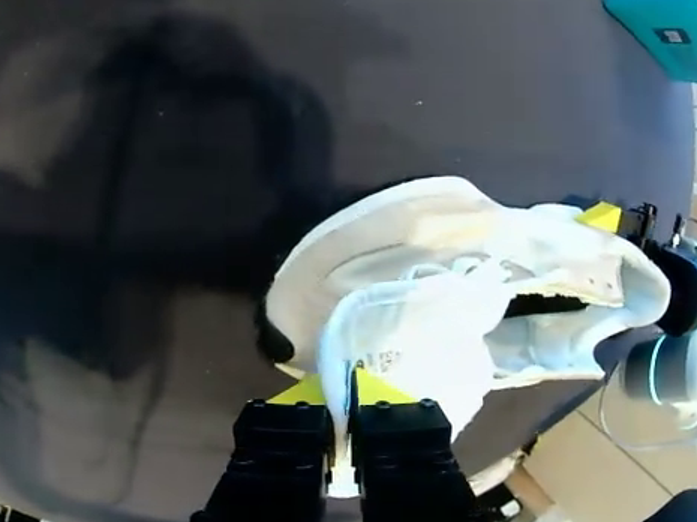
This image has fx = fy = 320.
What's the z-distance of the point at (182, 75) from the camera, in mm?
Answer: 123 mm
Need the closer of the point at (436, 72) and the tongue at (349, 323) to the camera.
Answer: the tongue at (349, 323)
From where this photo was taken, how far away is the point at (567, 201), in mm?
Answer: 237 mm
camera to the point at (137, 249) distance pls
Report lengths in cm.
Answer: 14.4 cm
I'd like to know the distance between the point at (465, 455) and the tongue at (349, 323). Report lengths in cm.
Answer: 34.5 cm
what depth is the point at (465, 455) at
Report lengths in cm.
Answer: 32.8 cm
